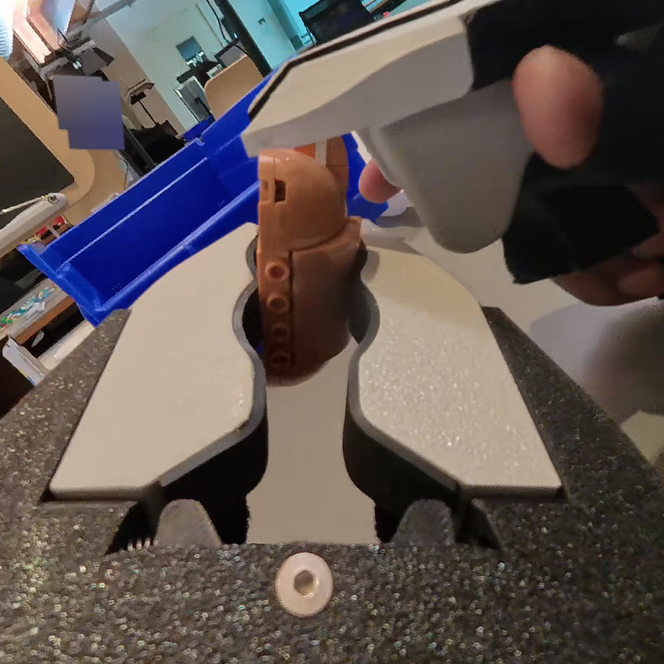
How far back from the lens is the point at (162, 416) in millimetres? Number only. 74
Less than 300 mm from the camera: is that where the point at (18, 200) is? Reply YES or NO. NO
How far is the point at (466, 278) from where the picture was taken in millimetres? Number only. 282
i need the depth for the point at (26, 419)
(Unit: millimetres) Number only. 73
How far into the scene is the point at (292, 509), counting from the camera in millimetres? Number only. 228
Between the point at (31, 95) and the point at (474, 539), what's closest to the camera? point at (474, 539)
